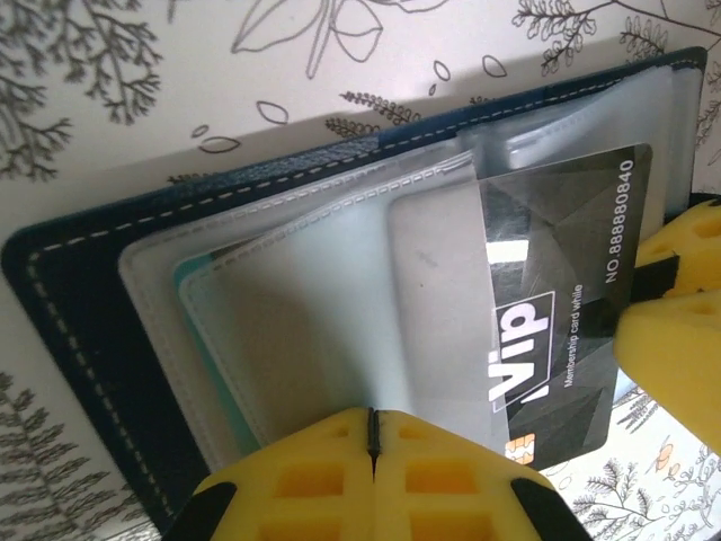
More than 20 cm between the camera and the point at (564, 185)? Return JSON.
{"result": false}
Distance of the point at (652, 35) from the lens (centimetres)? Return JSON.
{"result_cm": 10.8}
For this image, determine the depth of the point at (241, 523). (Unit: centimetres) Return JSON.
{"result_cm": 5.5}
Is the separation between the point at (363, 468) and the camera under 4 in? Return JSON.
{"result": true}
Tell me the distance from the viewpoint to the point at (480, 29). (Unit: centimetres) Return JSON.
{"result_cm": 8.5}
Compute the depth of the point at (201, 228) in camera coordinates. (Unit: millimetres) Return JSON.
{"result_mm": 69}
